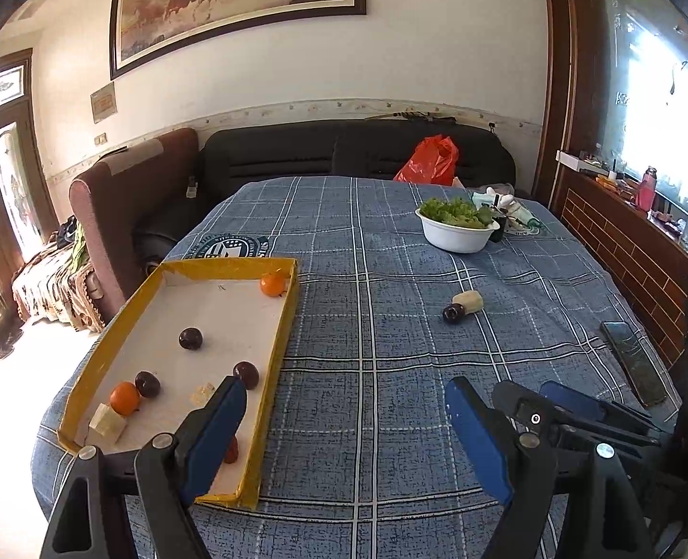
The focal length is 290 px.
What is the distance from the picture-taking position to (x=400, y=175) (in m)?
1.26

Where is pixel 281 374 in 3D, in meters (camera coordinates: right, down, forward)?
(-0.067, 0.099, 0.293)

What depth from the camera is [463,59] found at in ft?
4.32

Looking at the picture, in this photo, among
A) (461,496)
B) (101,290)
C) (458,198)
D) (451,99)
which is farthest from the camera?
(451,99)

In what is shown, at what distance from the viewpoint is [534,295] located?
1.270ft

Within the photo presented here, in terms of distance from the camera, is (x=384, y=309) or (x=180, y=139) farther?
(x=180, y=139)

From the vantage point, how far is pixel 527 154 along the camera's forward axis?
156.1cm

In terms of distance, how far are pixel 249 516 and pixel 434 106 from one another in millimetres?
1956

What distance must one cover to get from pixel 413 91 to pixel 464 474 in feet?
6.14

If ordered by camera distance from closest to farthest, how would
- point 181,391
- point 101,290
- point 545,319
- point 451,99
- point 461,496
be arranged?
1. point 461,496
2. point 181,391
3. point 545,319
4. point 101,290
5. point 451,99

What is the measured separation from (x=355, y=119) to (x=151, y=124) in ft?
4.96

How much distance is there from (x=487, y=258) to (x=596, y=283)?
229mm

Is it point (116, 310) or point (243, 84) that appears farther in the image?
point (243, 84)

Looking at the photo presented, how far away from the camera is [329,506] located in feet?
0.59

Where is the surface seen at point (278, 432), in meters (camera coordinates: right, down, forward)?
(-0.061, 0.139, 0.238)

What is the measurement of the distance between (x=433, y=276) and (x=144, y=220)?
1.47 meters

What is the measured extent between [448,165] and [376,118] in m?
0.77

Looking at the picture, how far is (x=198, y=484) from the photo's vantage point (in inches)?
2.40

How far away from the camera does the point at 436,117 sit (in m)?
1.54

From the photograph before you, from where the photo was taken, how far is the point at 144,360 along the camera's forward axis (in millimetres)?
293

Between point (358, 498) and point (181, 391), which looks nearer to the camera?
point (358, 498)

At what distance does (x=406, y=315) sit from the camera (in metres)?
0.37

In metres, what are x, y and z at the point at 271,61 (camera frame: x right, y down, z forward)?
(-0.450, -1.367, 1.409)
